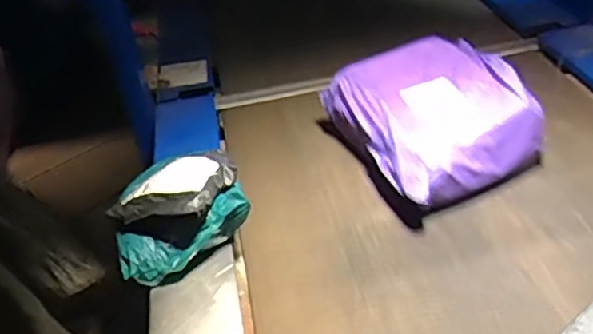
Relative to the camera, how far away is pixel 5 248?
1.48 metres

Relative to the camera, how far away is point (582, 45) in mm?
1026

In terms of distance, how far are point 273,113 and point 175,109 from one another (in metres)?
0.19

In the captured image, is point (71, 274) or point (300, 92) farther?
point (71, 274)

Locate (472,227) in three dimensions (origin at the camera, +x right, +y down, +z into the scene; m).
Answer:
(0.228, 0.078, 0.817)

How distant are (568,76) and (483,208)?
0.33m

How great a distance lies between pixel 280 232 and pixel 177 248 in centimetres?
13.8

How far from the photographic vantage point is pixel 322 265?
805 mm

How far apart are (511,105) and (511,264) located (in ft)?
0.73

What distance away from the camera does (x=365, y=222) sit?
33.80 inches

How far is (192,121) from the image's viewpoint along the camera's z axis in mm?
1129

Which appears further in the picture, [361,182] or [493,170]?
[361,182]

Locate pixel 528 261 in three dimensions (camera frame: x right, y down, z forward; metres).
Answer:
(0.278, 0.113, 0.754)

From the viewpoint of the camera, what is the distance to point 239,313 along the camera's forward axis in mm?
740

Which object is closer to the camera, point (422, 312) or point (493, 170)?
point (422, 312)

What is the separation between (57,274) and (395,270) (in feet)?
3.39

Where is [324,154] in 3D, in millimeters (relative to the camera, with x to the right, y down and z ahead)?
(45, -20, 1020)

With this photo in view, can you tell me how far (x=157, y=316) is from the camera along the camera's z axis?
29.08 inches

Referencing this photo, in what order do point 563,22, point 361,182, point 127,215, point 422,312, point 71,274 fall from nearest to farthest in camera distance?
point 422,312
point 127,215
point 361,182
point 563,22
point 71,274

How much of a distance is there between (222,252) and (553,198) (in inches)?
17.30

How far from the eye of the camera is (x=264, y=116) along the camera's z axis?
1.12 metres

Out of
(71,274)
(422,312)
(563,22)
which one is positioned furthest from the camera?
(71,274)

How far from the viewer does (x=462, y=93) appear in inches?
36.48
